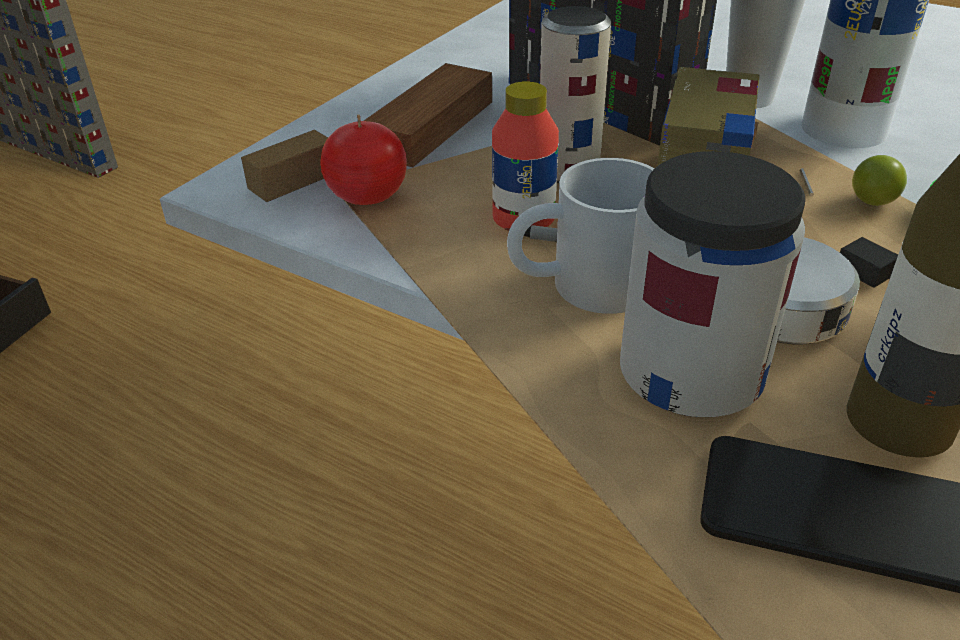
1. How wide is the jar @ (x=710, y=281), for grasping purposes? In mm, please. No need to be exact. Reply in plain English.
The real-world width of the jar @ (x=710, y=281) is close to 86 millimeters.
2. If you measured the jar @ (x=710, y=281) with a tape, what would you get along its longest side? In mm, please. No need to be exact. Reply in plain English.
In the real world, the longest dimension of the jar @ (x=710, y=281) is about 151 millimeters.
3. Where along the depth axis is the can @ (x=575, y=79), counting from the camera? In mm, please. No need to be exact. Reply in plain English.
Relative to the camera, the can @ (x=575, y=79) sits at a depth of 665 millimeters.
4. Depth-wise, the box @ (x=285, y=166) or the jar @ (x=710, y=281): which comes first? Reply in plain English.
Out of the box @ (x=285, y=166) and the jar @ (x=710, y=281), closest to the camera is the jar.
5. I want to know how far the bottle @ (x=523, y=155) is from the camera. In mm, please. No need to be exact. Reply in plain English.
The z-distance from the camera to the bottle @ (x=523, y=155) is 630 millimeters.
